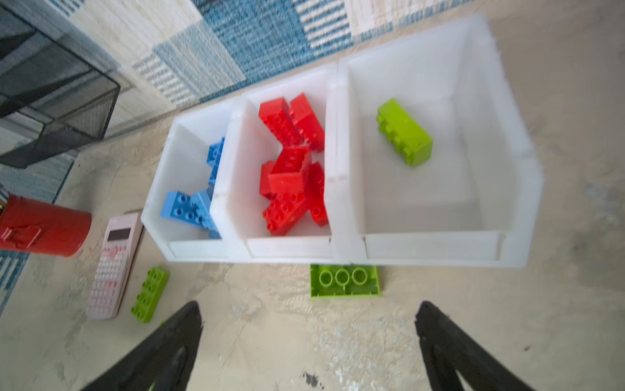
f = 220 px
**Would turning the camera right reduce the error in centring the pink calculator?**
no

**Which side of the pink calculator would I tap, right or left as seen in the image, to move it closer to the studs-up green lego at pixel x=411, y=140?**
left

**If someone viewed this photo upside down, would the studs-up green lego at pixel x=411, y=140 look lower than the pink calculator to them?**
yes

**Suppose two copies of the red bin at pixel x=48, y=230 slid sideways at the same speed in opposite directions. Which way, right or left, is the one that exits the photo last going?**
right

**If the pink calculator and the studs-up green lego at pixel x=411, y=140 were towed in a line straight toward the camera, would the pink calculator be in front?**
no

